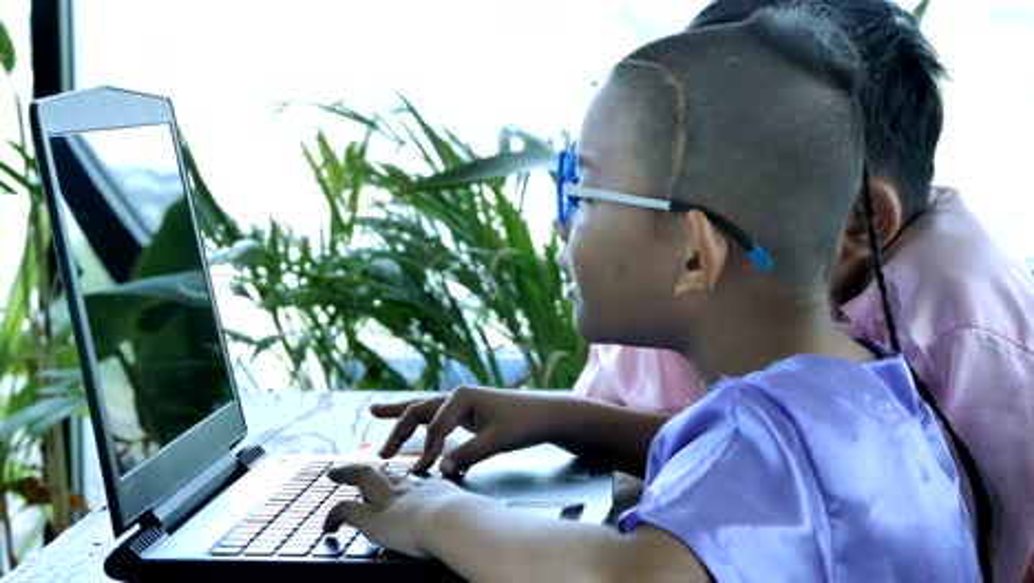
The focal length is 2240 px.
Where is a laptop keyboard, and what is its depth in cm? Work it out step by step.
Location: (301, 520)
Opposite edges: (208, 553), (407, 471)
Size in the image = sqrt((407 - 208)^2 + (553 - 471)^2) = 215 px
True size ≈ 13.5 cm
Distance = focal length * true size / size in the image = 2240 * 13.5 / 215 = 140.7 cm
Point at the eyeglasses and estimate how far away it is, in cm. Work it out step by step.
Location: (639, 202)
Opposite edges: (557, 177), (767, 252)
Size in the image = sqrt((767 - 557)^2 + (252 - 177)^2) = 223 px
True size ≈ 14.0 cm
Distance = focal length * true size / size in the image = 2240 * 14.0 / 223 = 140.6 cm
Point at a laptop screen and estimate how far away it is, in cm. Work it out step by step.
Location: (142, 288)
Opposite edges: (111, 129), (169, 442)
Size in the image = sqrt((169 - 111)^2 + (442 - 129)^2) = 318 px
True size ≈ 20.9 cm
Distance = focal length * true size / size in the image = 2240 * 20.9 / 318 = 147.2 cm
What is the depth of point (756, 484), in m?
1.193
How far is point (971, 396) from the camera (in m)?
1.437
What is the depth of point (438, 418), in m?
1.559
